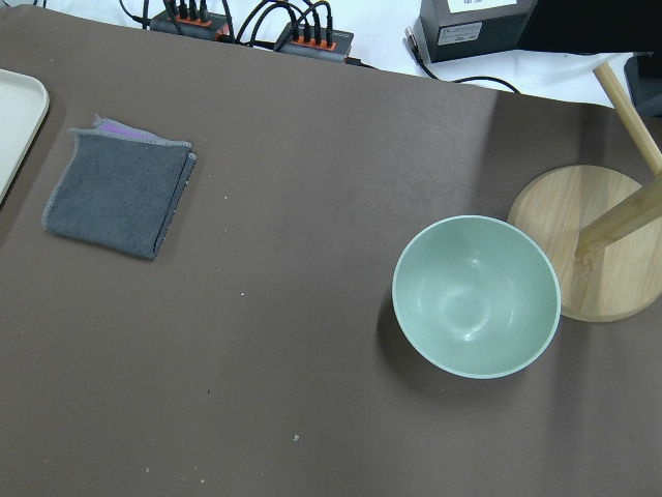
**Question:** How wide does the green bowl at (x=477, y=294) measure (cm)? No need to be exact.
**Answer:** Best guess: 13 cm.

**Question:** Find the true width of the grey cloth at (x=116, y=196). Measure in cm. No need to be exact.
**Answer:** About 12 cm across.

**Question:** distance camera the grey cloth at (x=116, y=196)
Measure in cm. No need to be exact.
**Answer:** Close to 48 cm.

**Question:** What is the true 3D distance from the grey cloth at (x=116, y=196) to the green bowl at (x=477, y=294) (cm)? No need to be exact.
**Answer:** I get 37 cm.

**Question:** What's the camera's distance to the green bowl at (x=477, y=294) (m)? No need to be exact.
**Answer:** Somewhere near 0.43 m.

